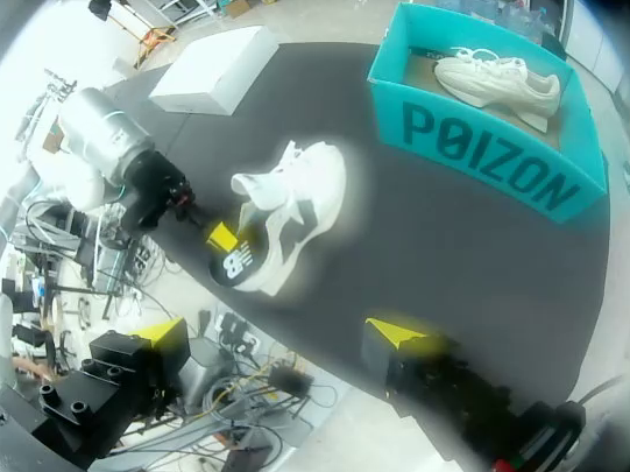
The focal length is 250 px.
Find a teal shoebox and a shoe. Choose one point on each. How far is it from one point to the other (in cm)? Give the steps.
Teal shoebox: at (422, 131), depth ~ 30.3 cm
Shoe: at (292, 204), depth ~ 35.9 cm
Offset in the image plane ~ 22.7 cm
Depth offset = 35.9 - 30.3 = 5.6 cm
Total distance = sqrt(offset in the image plane**2 + depth offset**2) = sqrt(22.7**2 + 5.6**2) = 23.4 cm
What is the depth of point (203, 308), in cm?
144.2
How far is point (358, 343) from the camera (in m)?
0.351
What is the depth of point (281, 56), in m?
0.576
